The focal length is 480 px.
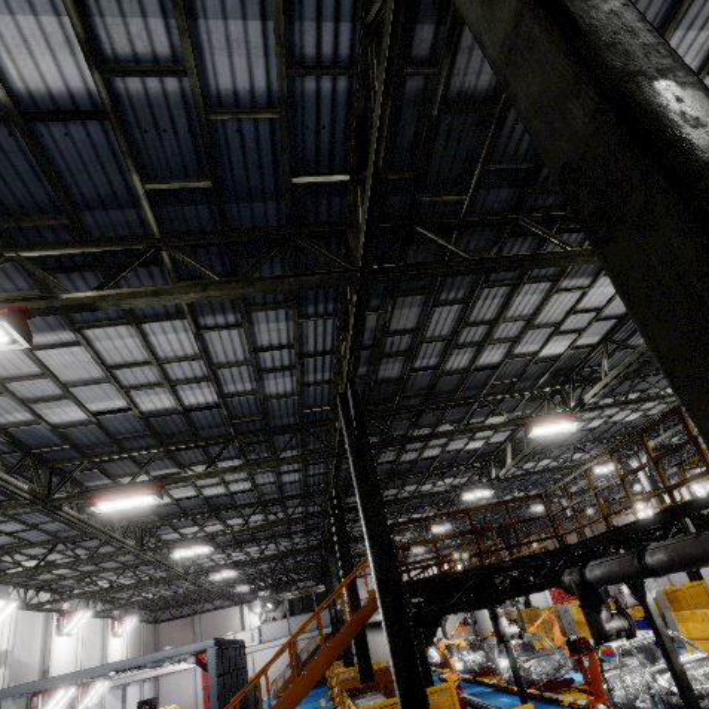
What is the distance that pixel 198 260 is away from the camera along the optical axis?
7797 mm

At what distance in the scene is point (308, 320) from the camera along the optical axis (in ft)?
31.5

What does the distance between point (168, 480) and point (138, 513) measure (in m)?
6.87

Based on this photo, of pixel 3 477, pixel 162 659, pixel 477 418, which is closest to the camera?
pixel 3 477

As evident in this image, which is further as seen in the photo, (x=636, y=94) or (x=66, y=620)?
(x=66, y=620)

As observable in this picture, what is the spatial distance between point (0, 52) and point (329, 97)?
129 inches

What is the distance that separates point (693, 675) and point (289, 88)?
1396cm

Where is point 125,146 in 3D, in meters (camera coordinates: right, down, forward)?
(-2.69, -2.44, 5.93)

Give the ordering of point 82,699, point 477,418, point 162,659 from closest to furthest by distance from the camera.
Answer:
point 477,418 < point 162,659 < point 82,699

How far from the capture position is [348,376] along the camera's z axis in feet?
31.5

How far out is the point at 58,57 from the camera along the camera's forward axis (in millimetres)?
5104

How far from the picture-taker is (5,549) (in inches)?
728

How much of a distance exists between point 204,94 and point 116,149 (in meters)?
1.31

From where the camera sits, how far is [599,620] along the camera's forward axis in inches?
358

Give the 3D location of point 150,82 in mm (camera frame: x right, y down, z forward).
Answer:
(-2188, -2931, 5449)

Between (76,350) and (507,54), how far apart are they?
360 inches

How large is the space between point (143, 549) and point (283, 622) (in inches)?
760

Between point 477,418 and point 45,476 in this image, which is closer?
point 45,476

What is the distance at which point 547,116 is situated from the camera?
1.99m

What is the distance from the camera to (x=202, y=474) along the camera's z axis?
12963mm

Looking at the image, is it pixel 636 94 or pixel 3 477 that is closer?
pixel 636 94

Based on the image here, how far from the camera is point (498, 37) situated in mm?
2301

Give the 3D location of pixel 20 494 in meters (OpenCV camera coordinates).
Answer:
(-7.78, 3.31, 11.40)
